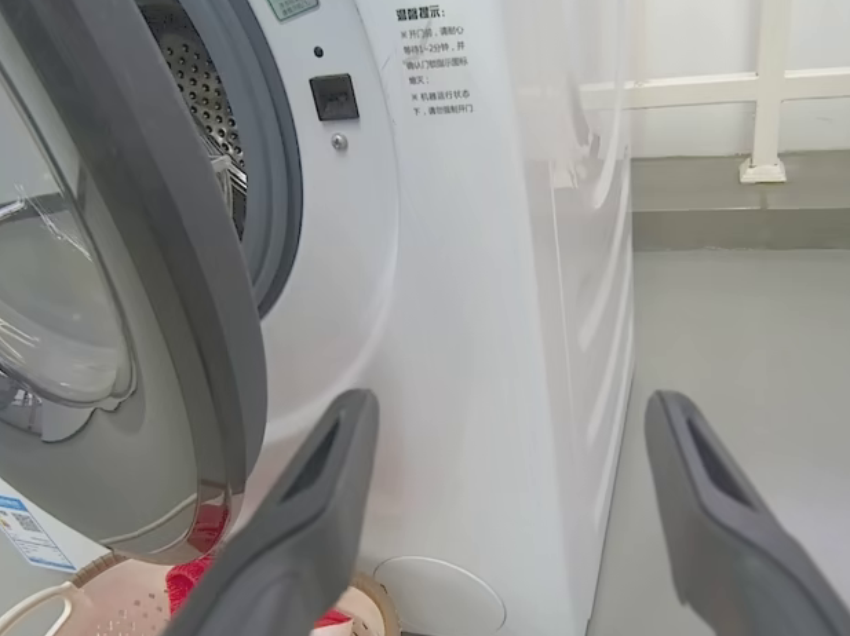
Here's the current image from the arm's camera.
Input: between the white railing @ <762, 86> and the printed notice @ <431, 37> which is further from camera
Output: the white railing
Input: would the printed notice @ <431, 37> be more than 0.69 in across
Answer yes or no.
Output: yes
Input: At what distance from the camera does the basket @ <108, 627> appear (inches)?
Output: around 22.3 in
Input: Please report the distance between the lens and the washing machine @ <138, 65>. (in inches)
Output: around 8.5 in
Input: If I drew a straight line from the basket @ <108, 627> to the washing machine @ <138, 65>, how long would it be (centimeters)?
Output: around 52.1 cm
